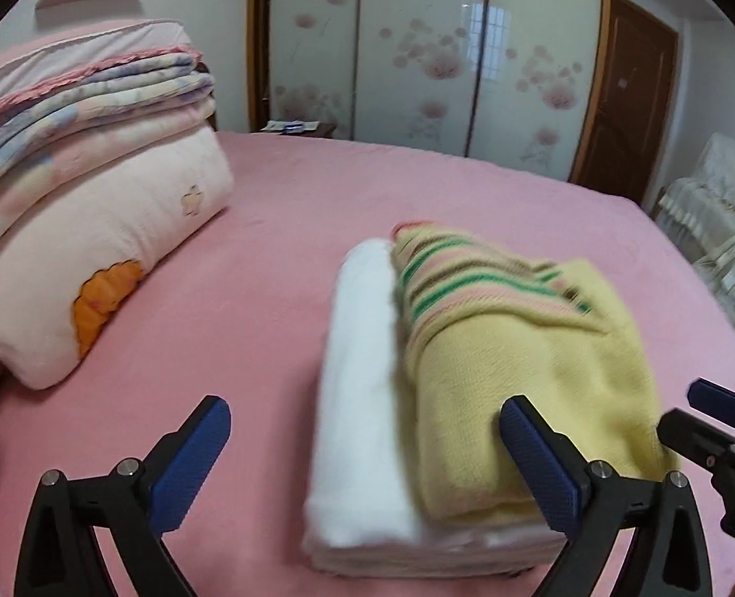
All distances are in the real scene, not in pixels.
[INFO] Euclidean distance pixel (388,527) to pixel (297,250): 0.548m
[INFO] lens-to-pixel (530,454) distance: 0.086m
[INFO] camera range to pixel (377,89): 1.637m
[INFO] depth offset pixel (340,85) relative to pixel (331,194): 0.822m
[INFO] estimated depth of pixel (388,527): 0.115m
